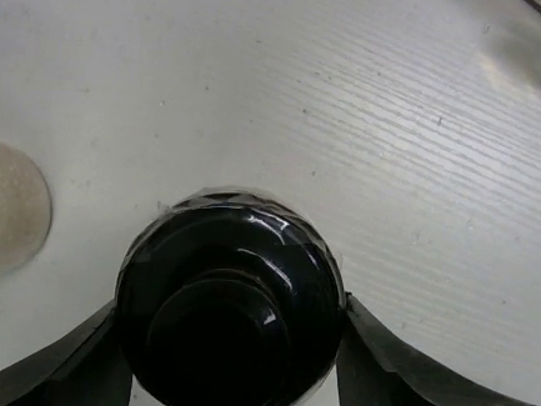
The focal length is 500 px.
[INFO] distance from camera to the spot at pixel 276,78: 22.5 cm.
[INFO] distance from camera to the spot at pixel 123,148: 22.5 cm.
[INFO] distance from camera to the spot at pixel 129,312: 12.3 cm.
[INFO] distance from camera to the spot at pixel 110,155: 22.6 cm.
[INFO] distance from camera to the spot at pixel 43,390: 7.8 cm.
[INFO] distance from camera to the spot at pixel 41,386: 7.9 cm.
